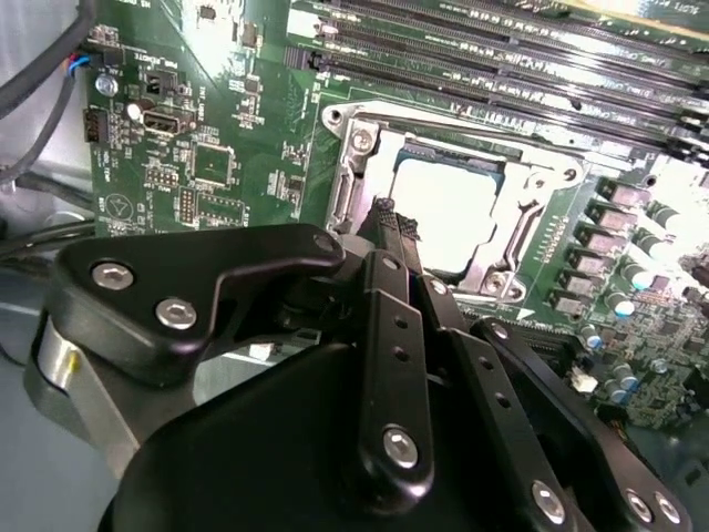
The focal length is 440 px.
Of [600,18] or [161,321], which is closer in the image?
[161,321]

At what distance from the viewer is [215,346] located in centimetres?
9.2

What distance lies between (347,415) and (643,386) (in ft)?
0.688

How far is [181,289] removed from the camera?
0.252 feet

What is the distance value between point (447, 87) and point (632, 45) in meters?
0.062

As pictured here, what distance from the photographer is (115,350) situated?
0.224 ft

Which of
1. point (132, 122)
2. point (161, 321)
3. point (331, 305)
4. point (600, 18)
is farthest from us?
point (132, 122)

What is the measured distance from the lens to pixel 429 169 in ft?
0.543

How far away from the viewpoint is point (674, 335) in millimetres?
202

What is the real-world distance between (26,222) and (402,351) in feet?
0.723

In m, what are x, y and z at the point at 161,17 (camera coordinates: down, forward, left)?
(-0.088, 0.155, 0.068)

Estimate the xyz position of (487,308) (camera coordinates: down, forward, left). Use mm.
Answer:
(21, 201, -62)

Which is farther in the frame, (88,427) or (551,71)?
(551,71)

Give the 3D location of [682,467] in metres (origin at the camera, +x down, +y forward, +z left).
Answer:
(0.091, 0.195, -0.148)

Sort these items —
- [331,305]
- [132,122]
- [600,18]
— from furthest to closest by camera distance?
[132,122] > [600,18] > [331,305]

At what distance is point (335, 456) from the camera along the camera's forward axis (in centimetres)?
6.6

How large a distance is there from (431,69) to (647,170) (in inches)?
3.67

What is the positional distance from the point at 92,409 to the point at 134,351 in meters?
0.013

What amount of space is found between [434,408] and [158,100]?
0.147 m

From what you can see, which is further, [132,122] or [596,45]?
[132,122]

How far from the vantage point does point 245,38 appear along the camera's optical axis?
156mm

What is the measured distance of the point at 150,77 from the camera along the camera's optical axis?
164mm

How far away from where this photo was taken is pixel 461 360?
0.299ft
